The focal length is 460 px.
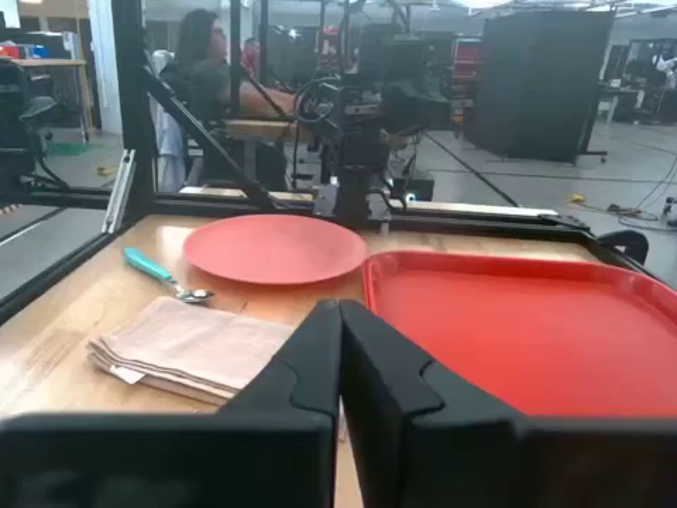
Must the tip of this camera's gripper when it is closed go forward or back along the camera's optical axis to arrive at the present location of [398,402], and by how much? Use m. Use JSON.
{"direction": "back", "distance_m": 0.044}

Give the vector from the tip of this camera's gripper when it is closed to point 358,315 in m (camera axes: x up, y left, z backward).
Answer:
(0.005, -0.005, 0.013)

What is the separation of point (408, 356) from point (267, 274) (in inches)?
19.37

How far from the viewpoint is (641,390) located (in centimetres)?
41.2

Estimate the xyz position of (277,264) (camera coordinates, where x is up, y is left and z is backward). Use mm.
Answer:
(-14, 81, -591)

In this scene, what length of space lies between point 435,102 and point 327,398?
1.797ft

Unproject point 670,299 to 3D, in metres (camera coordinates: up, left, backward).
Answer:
(-0.051, -0.369, -0.547)

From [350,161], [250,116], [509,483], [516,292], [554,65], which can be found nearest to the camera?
[509,483]

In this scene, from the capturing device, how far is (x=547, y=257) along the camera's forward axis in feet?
2.24

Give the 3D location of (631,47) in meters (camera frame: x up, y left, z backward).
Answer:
(2.070, -2.911, -4.844)

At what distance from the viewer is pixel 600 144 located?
542.4 centimetres

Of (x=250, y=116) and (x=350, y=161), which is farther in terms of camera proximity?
(x=250, y=116)

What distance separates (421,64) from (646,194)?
4.42 meters

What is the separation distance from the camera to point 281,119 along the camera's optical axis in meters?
1.91

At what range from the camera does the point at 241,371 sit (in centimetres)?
37.2

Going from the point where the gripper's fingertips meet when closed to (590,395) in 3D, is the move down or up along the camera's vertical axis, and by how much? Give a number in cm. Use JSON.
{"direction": "down", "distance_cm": 10.0}

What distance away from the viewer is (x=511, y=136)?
4.91 m

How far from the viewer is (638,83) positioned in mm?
4917

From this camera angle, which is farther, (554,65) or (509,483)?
(554,65)

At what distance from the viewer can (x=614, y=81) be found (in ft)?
16.32

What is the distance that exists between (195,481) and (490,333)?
1.560 feet

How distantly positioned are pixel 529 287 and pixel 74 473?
610 mm

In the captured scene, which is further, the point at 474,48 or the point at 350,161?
the point at 474,48

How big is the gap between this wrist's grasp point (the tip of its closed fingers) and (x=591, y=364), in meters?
0.41

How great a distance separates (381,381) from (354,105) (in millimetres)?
563

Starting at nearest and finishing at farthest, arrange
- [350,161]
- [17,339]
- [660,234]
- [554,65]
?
[17,339], [350,161], [660,234], [554,65]

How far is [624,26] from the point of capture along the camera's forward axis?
478.9 centimetres
